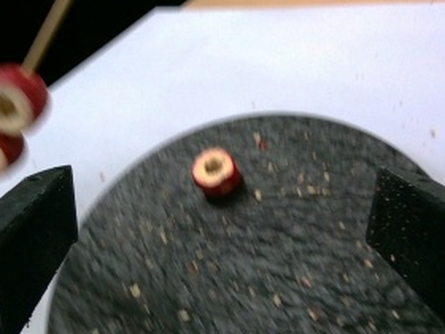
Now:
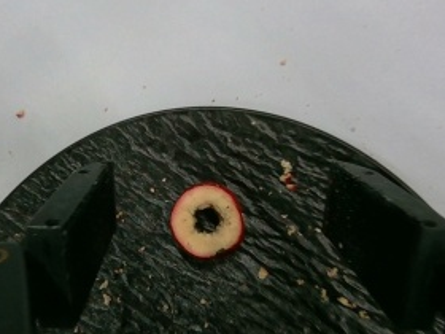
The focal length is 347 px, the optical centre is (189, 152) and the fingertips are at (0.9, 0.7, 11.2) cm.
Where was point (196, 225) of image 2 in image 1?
[205, 170]
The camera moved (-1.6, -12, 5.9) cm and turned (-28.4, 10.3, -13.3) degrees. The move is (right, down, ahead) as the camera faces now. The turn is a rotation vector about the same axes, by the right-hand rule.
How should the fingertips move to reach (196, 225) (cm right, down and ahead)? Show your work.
In image 1: (205, 170)
Lens distortion: small
Corrected for the turn = (205, 170) rotated by (28.4, -10.3, 13.3) degrees = (157, -17)
Disparity in y = -17 − 225 = -242 px
Pixels from centre = -17 − 152 = -169 px
Depth = (focal length × move down − pixels from centre × move ahead) ÷ disparity = (347 × (-12) − (-169) × 5.9) ÷ (-242) = (-4164 − (-997.1)) ÷ (-242) = -3166.9 ÷ (-242) = 13.1 cm
Right of the camera = (x − centre x) × depth ÷ focal length = (196 − 189) × 13.1 ÷ 347 = 0.3 cm
Down from the camera = (y − centre y) × depth ÷ focal length = (225 − 152) × 13.1 ÷ 347 = 2.8 cm
Offset = (right, down, depth) − fingertips = (0.3, 2.8, 13.1) − (0.9, 0.7, 11.2) = (-0.6, 2.1, 1.9) cm
Between the fingers? no
